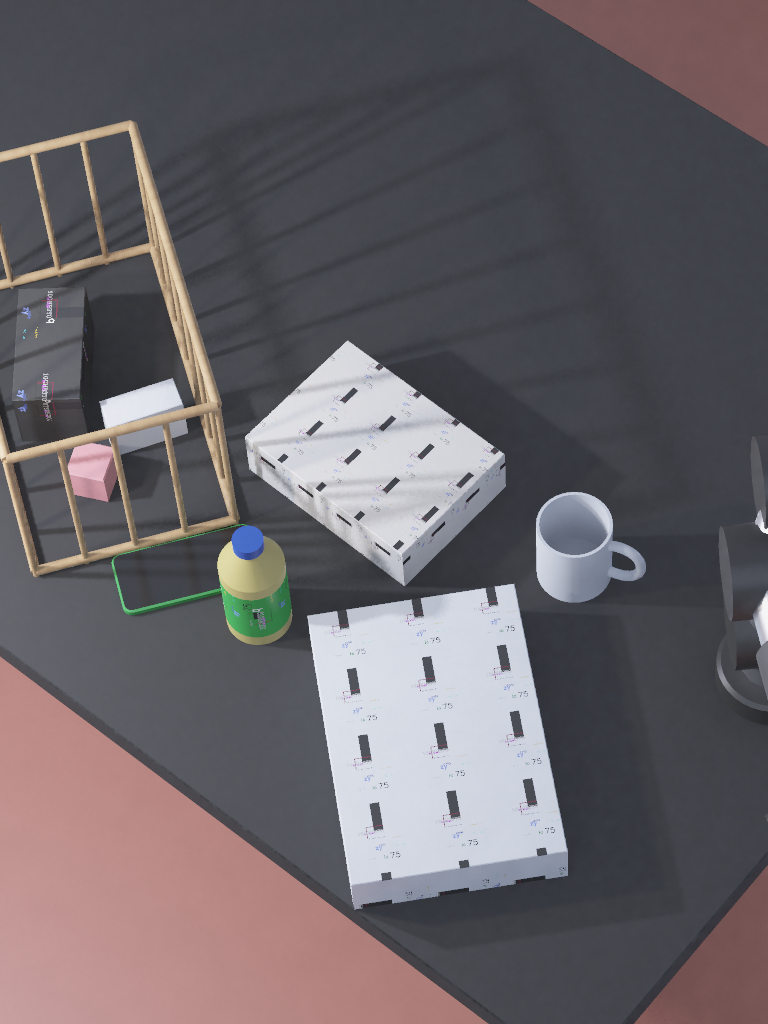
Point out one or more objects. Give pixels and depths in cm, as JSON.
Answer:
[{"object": "block", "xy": [93, 471], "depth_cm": 334.8}, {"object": "box", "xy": [376, 462], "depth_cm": 331.4}]

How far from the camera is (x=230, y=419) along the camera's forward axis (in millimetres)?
3421

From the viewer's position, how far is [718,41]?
14.658ft

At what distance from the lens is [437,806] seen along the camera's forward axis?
3.125m

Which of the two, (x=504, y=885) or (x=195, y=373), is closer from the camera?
(x=504, y=885)

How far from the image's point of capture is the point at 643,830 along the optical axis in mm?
3162

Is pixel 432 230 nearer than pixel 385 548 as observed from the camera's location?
No

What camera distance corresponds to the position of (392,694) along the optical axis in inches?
125.52

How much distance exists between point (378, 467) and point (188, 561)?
209 millimetres

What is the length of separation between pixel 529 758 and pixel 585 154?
2.450 feet

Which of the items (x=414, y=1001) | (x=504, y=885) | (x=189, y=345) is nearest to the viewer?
(x=504, y=885)

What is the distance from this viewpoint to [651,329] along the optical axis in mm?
3455

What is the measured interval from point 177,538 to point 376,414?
9.12 inches

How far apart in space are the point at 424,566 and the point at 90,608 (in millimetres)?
330

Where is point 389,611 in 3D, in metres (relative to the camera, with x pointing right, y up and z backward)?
(0.005, -0.095, -3.235)

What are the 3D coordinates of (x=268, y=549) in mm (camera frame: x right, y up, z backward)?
(-109, -35, -3196)

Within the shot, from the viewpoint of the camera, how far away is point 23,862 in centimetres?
388.9

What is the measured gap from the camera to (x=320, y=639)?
3223 mm
